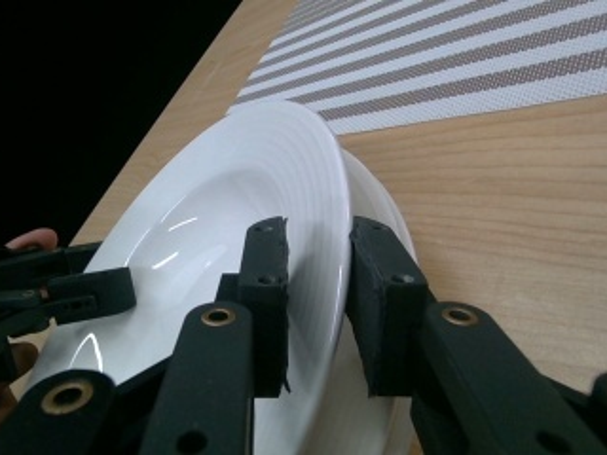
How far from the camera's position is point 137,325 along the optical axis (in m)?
0.217

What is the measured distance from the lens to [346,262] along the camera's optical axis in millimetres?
89

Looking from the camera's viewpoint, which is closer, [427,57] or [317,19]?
[427,57]

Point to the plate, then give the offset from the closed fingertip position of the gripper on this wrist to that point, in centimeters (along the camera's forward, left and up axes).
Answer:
[260, 181], offset (6.8, 2.2, 2.7)

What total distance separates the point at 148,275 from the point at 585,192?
0.663 feet

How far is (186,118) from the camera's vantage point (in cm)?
44.7

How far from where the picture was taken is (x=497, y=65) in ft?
0.668

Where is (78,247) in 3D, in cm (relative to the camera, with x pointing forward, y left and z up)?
(24.9, 14.0, -1.2)

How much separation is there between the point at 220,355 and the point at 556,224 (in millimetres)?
131

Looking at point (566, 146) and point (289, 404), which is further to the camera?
point (566, 146)

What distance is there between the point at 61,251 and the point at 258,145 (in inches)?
6.06

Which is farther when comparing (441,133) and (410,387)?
(441,133)

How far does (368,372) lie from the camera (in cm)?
8.0

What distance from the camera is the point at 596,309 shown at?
124 mm

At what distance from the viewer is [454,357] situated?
2.42 inches

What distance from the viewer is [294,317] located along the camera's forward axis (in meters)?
0.095

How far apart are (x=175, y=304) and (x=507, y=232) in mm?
158

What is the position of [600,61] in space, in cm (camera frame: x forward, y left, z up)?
(17.0, -11.8, 6.6)
